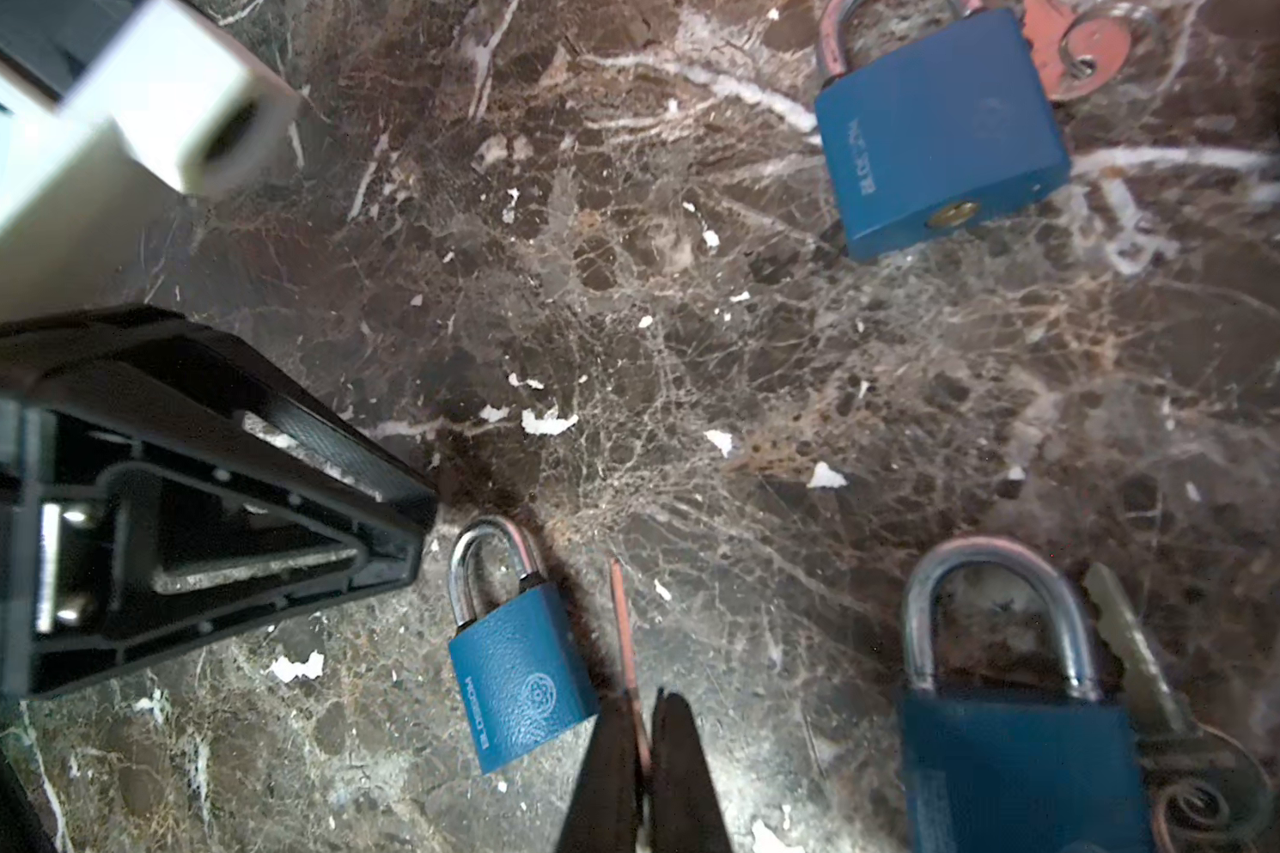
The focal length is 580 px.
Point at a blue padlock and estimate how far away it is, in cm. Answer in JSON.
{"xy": [520, 669], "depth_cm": 15.4}
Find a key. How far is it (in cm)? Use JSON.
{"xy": [1190, 755], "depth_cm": 10.0}
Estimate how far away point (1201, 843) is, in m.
0.099
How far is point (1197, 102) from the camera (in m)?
0.118
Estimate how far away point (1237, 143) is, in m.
0.114
